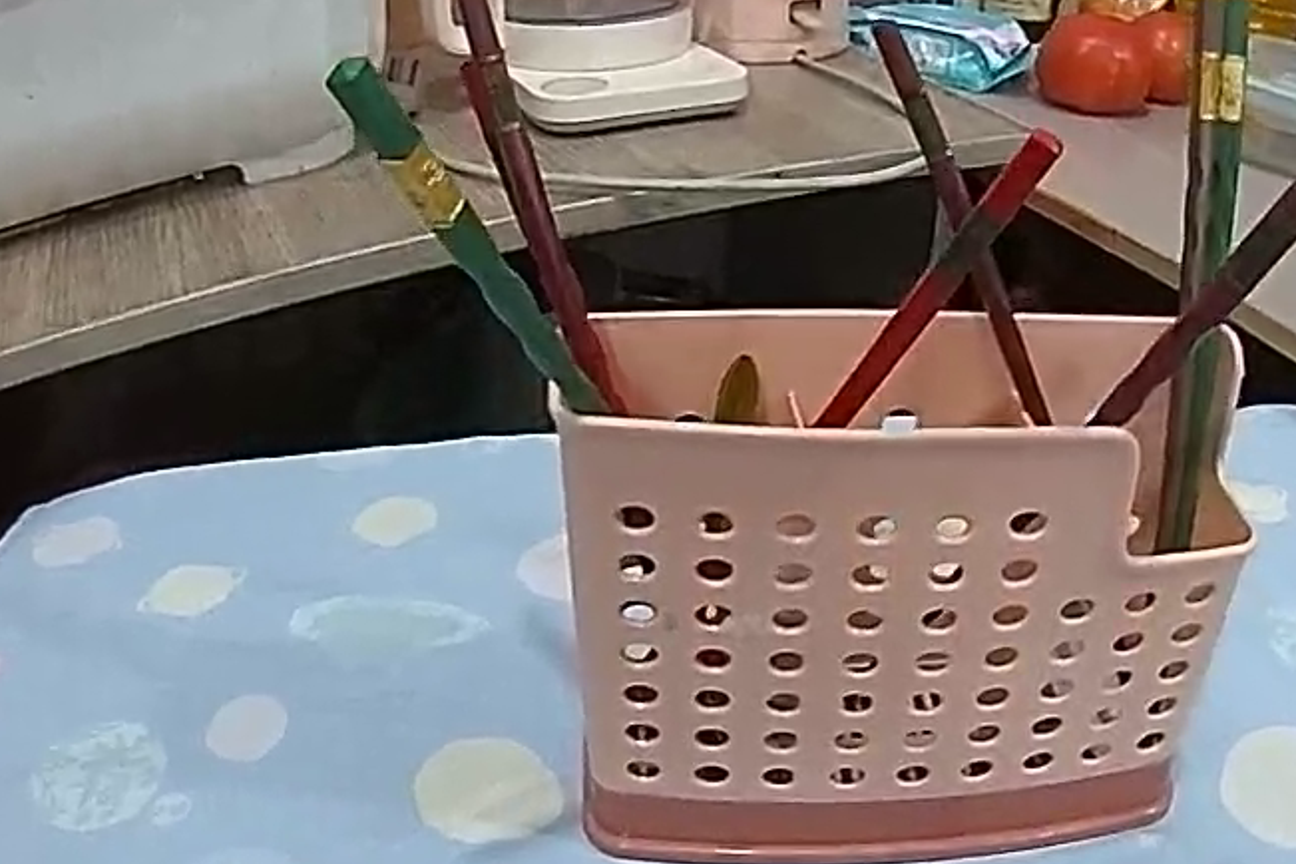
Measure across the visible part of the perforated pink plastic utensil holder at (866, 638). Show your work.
Physical span ~ 18.0 cm
Edges: (571, 589), (1234, 585)
Span in pixels = sqrt((1234 - 571)**2 + (589 - 585)**2) = 663 px
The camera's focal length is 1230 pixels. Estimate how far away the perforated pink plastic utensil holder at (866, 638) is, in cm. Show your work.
Distance = focal length * physical span / span in pixels = 1230 * 18.0 / 663 = 33.4 cm
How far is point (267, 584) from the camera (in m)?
0.454
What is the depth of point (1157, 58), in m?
0.862
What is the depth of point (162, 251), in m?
0.564
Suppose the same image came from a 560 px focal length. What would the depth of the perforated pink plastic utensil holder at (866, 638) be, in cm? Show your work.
Distance = focal length * physical span / span in pixels = 560 * 18.0 / 663 = 15.2 cm
